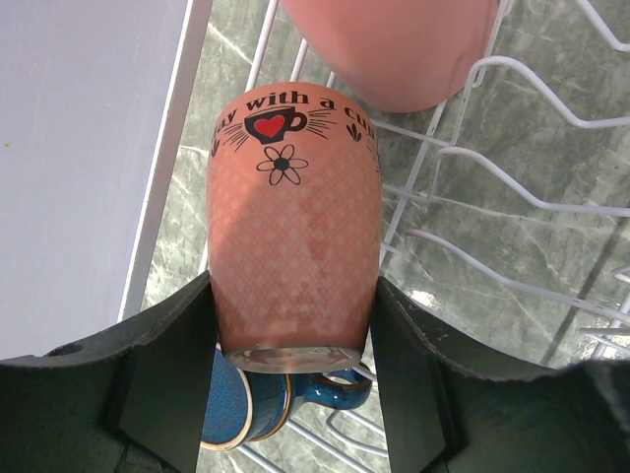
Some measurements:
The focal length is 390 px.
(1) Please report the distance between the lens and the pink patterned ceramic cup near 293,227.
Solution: 112 mm
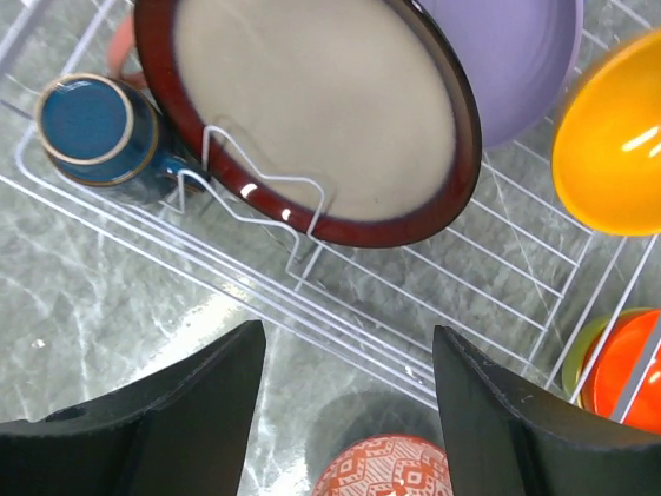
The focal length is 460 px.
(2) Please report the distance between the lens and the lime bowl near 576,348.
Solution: 352 mm
